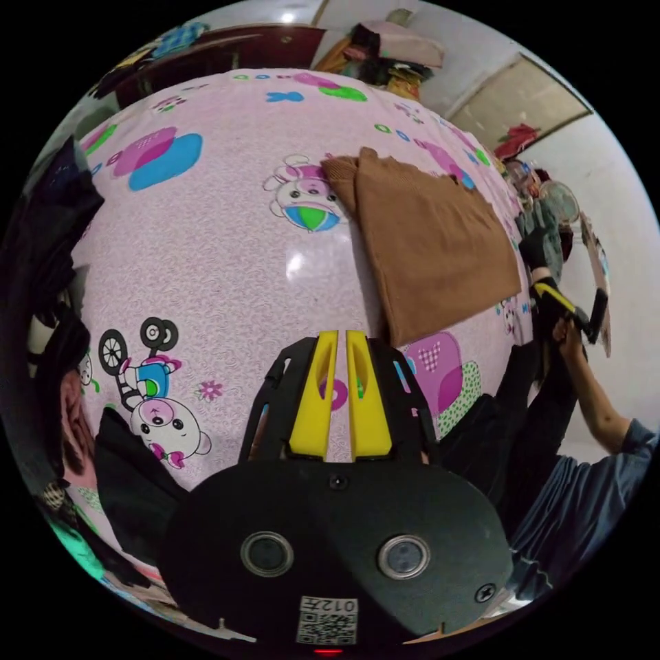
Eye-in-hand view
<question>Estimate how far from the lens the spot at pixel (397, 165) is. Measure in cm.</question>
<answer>Approximately 31.1 centimetres.</answer>
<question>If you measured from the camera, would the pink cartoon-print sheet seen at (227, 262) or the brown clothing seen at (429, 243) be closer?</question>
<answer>The pink cartoon-print sheet.</answer>
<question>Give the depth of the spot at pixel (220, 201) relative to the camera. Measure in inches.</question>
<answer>Approximately 8.3 inches.</answer>
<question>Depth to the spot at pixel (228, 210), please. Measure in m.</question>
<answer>Approximately 0.215 metres.</answer>
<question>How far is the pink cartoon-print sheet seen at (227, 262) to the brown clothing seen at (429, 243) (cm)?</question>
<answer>Approximately 34.3 centimetres.</answer>
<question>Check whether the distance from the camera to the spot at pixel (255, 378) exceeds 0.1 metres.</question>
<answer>Yes.</answer>
